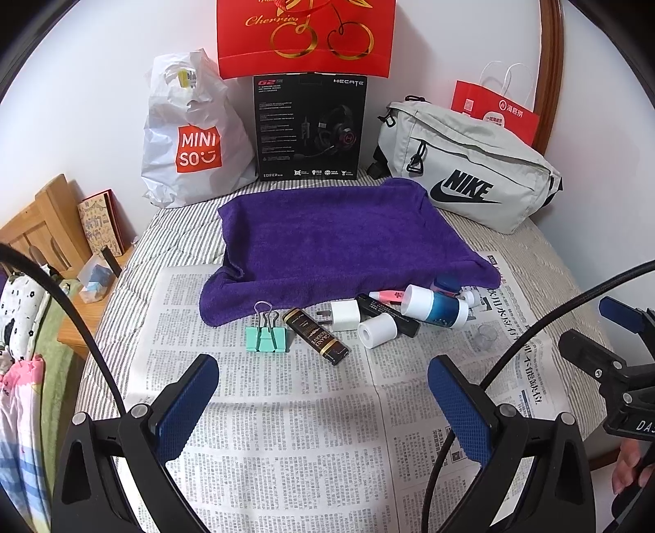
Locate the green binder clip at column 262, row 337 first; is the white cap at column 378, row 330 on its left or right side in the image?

right

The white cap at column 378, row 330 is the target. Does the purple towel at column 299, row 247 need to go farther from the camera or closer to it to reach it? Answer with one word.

closer

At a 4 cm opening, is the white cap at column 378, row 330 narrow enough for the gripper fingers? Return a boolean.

true

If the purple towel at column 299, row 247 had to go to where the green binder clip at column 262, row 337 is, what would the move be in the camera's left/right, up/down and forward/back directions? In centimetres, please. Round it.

left: 3 / down: 11 / back: 11

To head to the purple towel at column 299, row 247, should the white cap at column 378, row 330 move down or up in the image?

up

